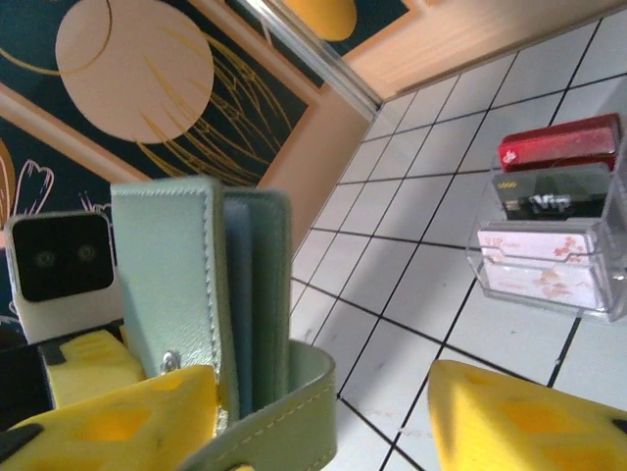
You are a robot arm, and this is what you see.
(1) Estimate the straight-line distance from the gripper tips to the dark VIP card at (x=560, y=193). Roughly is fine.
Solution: 0.27 m in a straight line.
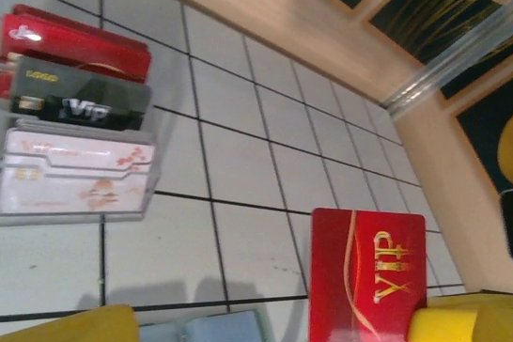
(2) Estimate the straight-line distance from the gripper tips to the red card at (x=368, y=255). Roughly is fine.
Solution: 0.07 m in a straight line.
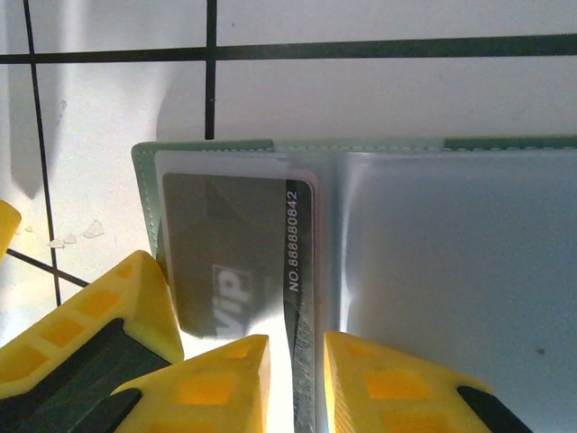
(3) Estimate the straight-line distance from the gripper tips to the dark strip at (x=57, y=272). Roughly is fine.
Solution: 0.15 m in a straight line.
